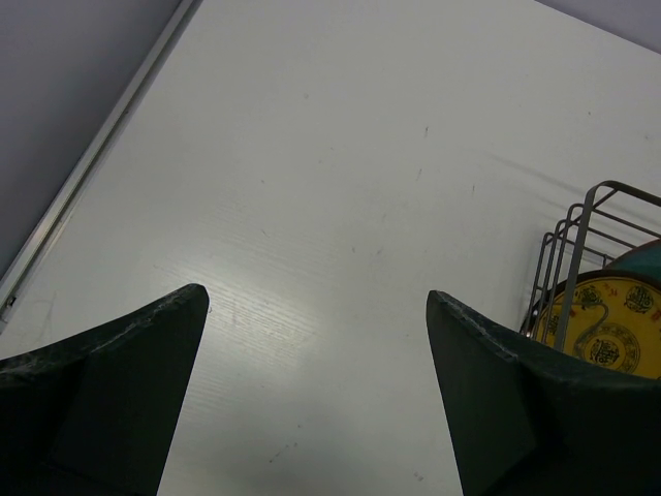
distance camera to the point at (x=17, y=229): 375 millimeters
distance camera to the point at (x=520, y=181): 463 millimeters
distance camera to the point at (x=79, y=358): 80 millimeters
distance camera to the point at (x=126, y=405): 94 millimeters
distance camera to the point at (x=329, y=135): 441 millimeters
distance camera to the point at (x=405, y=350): 392 millimeters
